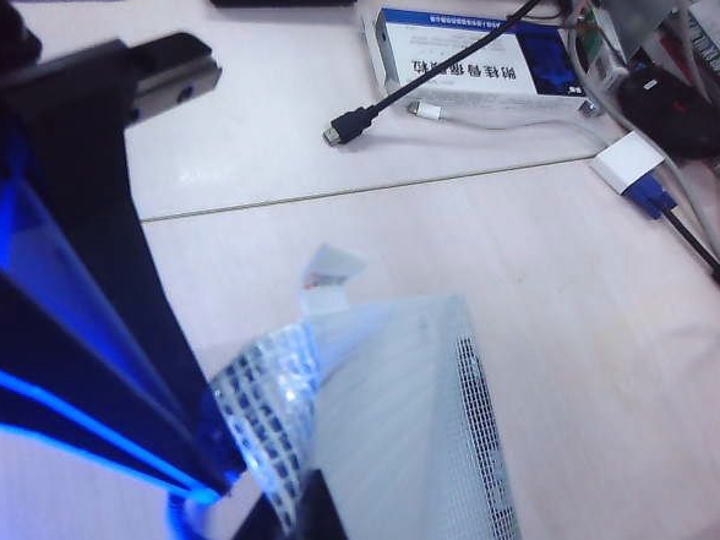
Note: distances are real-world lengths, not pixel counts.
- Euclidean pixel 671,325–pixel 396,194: 24 centimeters
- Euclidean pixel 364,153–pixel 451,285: 13 centimeters
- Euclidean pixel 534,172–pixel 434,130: 10 centimeters
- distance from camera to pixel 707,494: 39 centimeters
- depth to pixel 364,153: 45 centimeters
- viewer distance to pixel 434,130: 48 centimeters
